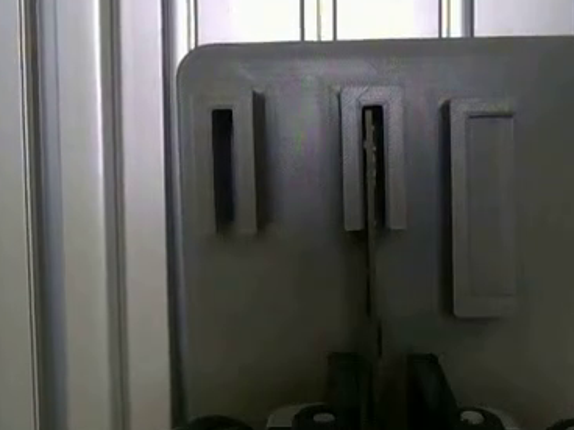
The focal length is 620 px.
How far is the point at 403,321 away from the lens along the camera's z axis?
0.171 m

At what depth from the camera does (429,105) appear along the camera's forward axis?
165mm

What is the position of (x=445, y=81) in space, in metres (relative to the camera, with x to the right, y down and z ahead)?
(0.044, -0.037, 0.164)

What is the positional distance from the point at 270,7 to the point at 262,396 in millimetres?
110

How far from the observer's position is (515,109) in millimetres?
155

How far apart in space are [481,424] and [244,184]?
0.249 ft

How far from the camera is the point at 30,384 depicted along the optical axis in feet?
0.614

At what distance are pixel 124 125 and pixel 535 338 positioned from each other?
0.432ft

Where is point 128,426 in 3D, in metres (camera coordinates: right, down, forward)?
(-0.046, 0.062, 0.187)

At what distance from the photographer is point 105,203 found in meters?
0.181

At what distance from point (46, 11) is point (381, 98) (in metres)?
0.103

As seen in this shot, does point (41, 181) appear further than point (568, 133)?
Yes

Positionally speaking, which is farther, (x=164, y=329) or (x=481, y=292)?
(x=164, y=329)

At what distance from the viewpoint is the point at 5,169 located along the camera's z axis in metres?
0.182

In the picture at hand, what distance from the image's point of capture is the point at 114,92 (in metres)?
0.179

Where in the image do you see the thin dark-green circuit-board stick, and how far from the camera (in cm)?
[372,270], 16.4 cm

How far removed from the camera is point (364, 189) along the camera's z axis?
15.2 cm
